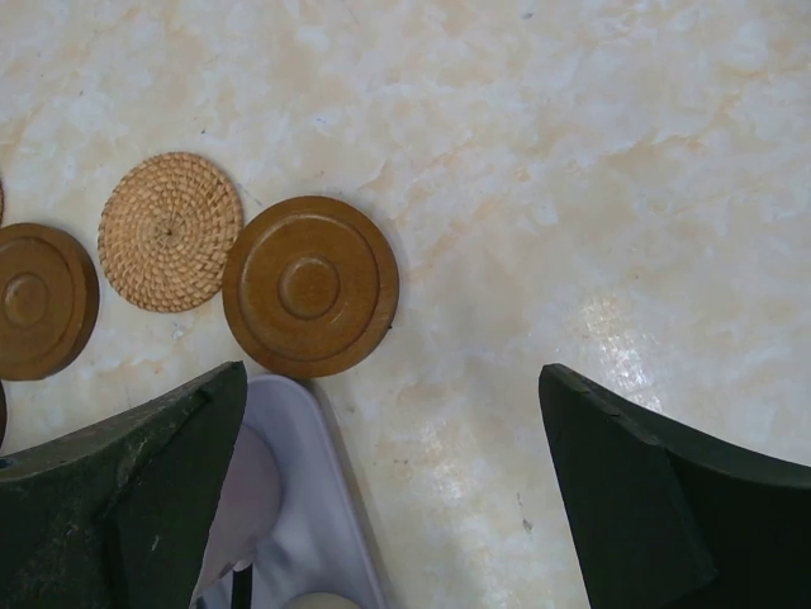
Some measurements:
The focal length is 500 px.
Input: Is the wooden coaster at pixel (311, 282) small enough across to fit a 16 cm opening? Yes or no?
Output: Yes.
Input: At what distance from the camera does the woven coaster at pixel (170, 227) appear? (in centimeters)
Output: Around 32.4 cm.
